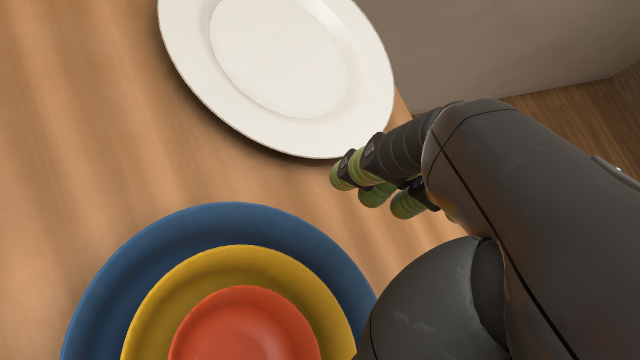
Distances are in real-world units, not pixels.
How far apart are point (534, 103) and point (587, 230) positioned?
2.30 meters

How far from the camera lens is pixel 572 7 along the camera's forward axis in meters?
1.36

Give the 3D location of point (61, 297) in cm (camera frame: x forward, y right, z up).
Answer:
(26.5, -14.1, -6.4)

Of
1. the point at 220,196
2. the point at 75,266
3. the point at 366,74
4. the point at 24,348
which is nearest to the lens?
the point at 24,348

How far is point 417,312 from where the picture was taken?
0.10m

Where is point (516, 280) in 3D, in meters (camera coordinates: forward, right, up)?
(0.084, 0.034, -0.017)

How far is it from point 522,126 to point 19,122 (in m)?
0.29

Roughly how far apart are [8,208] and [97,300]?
0.285ft

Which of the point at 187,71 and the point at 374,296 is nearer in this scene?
the point at 374,296

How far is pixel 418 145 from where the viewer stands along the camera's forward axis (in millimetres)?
150

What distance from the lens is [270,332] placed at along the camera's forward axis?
290mm

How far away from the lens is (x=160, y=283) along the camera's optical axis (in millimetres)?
243

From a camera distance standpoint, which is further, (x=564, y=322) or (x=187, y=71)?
(x=187, y=71)

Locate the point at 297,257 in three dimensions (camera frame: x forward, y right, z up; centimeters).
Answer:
(31.3, -1.4, -5.0)

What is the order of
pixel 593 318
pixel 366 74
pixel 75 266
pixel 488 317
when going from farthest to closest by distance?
pixel 366 74
pixel 75 266
pixel 488 317
pixel 593 318

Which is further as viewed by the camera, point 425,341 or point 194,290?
point 194,290

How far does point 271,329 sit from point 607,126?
262.5 centimetres

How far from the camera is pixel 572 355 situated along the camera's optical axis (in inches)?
2.80

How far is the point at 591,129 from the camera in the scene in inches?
91.89

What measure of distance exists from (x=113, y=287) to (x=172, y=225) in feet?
0.14

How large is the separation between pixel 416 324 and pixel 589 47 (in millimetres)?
2113

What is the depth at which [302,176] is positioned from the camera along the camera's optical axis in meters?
0.38

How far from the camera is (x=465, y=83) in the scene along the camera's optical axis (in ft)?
5.27
